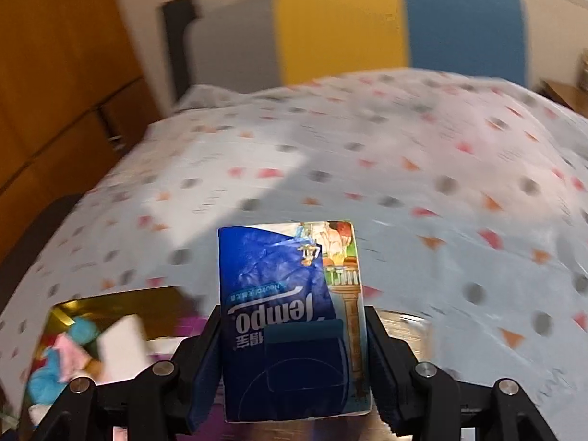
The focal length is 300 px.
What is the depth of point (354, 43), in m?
0.696
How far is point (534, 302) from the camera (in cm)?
26.3
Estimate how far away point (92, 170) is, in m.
1.066
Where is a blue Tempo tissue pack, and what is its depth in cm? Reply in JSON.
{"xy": [293, 336], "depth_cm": 9.2}
